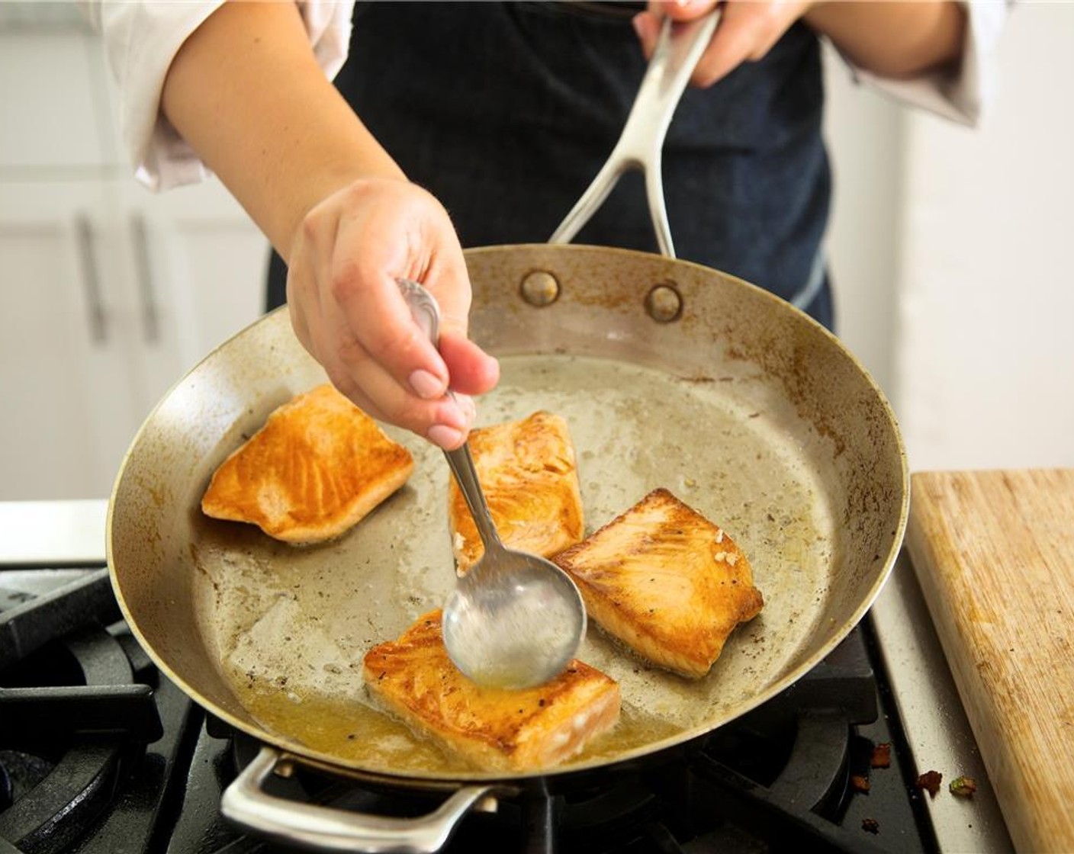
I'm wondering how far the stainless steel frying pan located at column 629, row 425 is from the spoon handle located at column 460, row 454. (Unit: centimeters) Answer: Roughly 16.1 centimeters in a straight line.
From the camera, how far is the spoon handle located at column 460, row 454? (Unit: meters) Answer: It's 0.654 meters away.
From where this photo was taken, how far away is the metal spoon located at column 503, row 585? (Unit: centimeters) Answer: It's roughly 67.5 centimeters from the lens.
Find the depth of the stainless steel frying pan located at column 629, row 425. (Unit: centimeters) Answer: Close to 79.8 centimeters.
